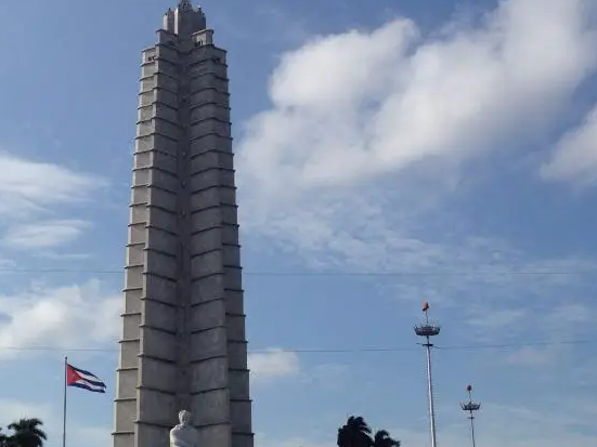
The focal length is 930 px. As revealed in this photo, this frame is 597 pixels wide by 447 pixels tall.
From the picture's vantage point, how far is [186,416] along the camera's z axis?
67.5 metres

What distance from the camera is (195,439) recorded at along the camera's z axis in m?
66.4

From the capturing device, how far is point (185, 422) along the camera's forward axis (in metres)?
67.4

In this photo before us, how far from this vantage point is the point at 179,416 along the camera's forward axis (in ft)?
256
